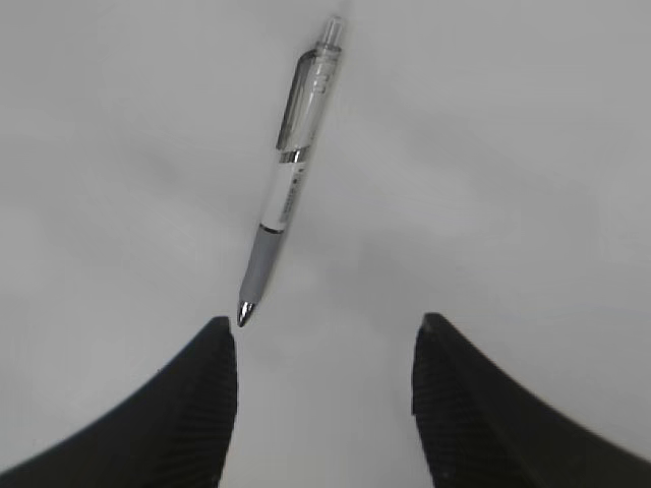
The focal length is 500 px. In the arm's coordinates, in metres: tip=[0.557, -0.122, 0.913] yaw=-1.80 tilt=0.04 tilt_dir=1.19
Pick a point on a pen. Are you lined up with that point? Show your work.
Pen: at (317, 65)
Going straight down, the gripper lands at: (328, 172)
Offset right in the image ~ -0.005 m
Offset up in the image ~ 0.047 m
Image right, in the arm's axes = (cos(yaw), sin(yaw)) = (cos(-1.80), sin(-1.80)) = (-0.227, -0.974)
Image up, in the arm's axes = (-sin(yaw), cos(yaw)) = (0.974, -0.227)
Move = offset right * image right + offset up * image up = -0.005 * (-0.227, -0.974) + 0.047 * (0.974, -0.227) = (0.047, -0.006) m
New position = tip + move = (0.557, -0.122) + (0.047, -0.006) = (0.604, -0.128) m
Distance to move = sqrt(0.047**2 + (-0.006)**2) = 0.047 m
Lined up (within 0.02 m)? 0.047 >= 0.02, so no
